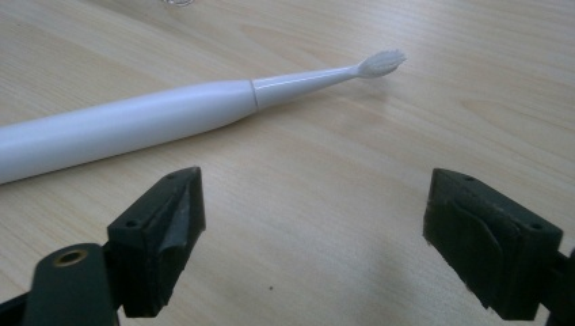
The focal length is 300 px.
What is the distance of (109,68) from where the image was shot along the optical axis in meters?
0.183

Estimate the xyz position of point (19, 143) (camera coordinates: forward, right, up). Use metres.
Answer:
(0.136, -0.124, 0.009)

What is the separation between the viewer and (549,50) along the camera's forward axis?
0.178m

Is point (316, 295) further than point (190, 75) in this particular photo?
No

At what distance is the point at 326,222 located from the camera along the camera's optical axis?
0.131m

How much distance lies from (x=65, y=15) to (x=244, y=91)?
0.167 meters

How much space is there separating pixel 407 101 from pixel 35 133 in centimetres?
18.8

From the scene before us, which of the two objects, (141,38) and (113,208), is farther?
(141,38)

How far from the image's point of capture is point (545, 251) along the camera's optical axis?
61 millimetres

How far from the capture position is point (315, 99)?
6.51 inches

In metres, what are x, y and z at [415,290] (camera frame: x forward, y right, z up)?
(0.116, 0.051, -0.050)

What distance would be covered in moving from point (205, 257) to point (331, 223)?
0.185 feet

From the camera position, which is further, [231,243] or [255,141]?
[255,141]

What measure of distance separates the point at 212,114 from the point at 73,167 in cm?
7.6

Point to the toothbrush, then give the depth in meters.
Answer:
[136, 125], 0.142 meters

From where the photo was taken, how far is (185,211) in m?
0.080

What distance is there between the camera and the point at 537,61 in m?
0.174

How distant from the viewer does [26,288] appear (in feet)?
0.394
